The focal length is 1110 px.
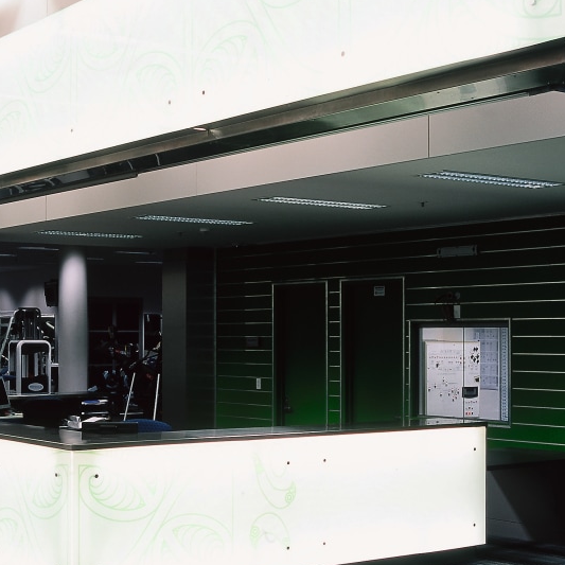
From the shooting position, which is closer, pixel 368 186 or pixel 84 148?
pixel 84 148

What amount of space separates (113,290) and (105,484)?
14.2 m

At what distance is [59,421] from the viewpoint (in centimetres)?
695

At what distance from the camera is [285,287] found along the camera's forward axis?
11627 millimetres

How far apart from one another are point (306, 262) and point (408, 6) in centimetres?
754

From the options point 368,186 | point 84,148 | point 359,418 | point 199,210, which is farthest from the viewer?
point 359,418

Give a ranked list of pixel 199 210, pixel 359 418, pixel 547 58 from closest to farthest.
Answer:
1. pixel 547 58
2. pixel 199 210
3. pixel 359 418

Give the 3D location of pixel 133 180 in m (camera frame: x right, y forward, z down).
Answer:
(-1.14, 8.38, -0.77)

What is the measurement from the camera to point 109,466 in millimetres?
5724

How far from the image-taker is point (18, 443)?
19.8ft

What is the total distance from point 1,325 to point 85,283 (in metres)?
3.60

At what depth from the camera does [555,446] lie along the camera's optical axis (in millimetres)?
8983

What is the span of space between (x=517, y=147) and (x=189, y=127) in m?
1.80

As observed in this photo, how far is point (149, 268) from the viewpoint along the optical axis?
2018 cm

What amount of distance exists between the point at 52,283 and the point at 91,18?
14082 mm

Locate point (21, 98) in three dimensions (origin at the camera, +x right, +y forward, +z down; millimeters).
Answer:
(-1443, 6037, -1022)

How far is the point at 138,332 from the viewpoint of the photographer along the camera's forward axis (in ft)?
64.5

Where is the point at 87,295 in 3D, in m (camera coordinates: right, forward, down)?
(-3.18, 17.81, 0.21)

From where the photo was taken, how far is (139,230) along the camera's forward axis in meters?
10.3

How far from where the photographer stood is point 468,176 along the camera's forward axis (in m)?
6.81

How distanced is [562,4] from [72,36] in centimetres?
305

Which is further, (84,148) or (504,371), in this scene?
(504,371)

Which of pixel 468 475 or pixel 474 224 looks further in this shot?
pixel 474 224
